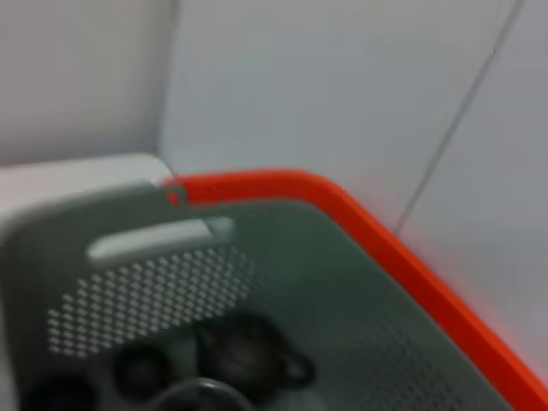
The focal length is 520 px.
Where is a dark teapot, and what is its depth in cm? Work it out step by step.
Pixel: (244, 353)
Edges: (198, 370), (290, 346)
Size in the image = √((290 − 198)² + (370 − 346)²) = 95 px
Physical size ≈ 8.5 cm
Depth = focal length × physical size / size in the image = 520 × 8.5 / 95 = 46.5 cm
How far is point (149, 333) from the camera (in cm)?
45.2
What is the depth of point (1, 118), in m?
0.620
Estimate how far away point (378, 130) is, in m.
0.385
